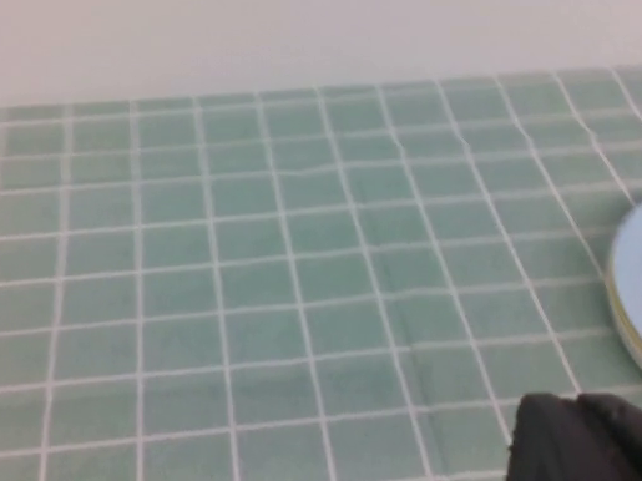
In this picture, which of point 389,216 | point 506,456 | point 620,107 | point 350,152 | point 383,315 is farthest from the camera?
point 620,107

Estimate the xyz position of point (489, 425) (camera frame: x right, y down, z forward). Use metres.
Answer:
(0.096, 0.106, 0.435)

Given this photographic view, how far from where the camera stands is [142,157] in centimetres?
59.2

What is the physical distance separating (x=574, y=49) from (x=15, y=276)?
50.5cm

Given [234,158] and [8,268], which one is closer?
[8,268]

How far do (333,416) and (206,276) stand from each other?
0.136 metres

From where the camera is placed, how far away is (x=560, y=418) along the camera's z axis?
10.3 centimetres

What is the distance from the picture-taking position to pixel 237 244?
0.528 metres

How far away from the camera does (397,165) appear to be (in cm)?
59.9

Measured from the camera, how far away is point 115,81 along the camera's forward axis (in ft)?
2.068

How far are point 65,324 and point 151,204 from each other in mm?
121

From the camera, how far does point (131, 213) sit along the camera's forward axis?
54.6 centimetres

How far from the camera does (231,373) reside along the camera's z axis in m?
0.450

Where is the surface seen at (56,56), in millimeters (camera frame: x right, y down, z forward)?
(-212, -148, 606)

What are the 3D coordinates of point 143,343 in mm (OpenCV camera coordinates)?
(-110, 64, 463)

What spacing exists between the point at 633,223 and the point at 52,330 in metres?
0.392

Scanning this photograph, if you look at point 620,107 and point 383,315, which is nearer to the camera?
point 383,315

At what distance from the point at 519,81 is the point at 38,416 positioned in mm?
491

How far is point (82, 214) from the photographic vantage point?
543 millimetres

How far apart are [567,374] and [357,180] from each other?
21.2 cm

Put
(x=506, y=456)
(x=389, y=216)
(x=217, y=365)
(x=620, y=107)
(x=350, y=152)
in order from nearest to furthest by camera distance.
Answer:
(x=506, y=456) → (x=217, y=365) → (x=389, y=216) → (x=350, y=152) → (x=620, y=107)

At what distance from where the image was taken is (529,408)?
0.113 m
